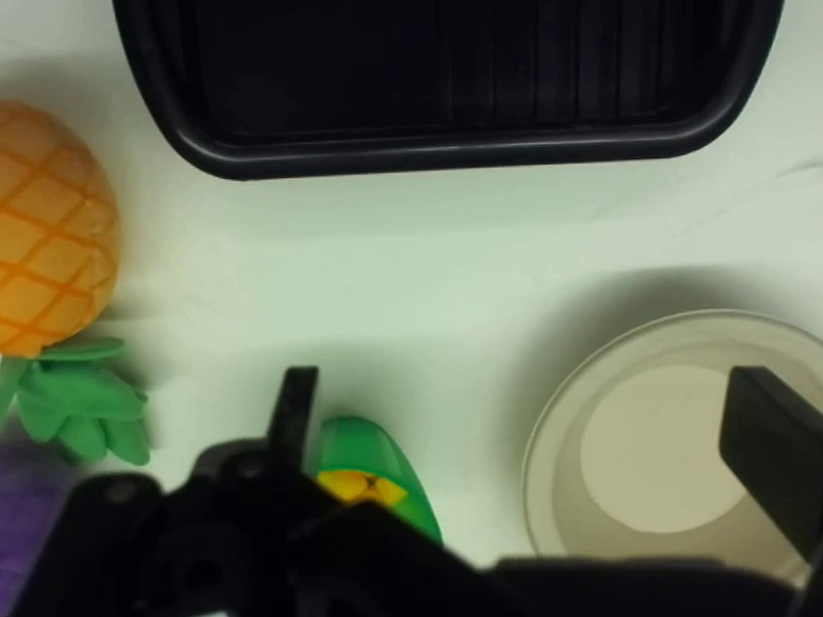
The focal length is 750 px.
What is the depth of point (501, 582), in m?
0.085
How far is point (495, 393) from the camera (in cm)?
35.4
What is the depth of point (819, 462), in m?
0.126
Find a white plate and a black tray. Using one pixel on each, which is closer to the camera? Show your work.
White plate: at (652, 451), depth ≈ 36.2 cm
Black tray: at (450, 158), depth ≈ 30.3 cm
Compare the depths: 30.3 < 36.2
Answer: black tray
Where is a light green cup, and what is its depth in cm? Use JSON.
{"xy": [374, 445], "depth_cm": 31.5}
